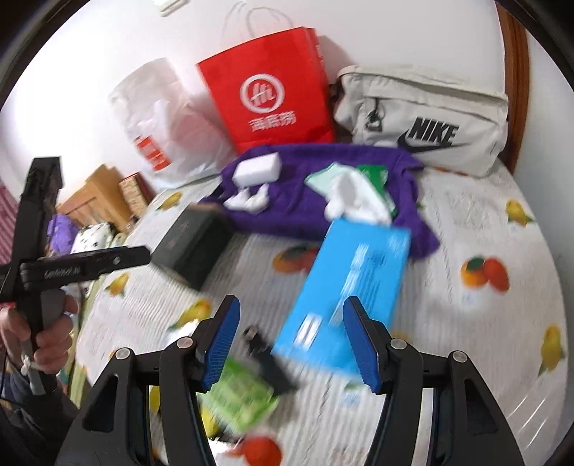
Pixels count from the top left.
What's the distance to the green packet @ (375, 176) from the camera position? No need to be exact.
~0.34 m
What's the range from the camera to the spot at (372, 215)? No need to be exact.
~0.25 m
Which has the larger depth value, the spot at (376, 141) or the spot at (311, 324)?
The spot at (376, 141)
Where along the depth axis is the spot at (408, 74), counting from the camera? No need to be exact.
~0.25 m
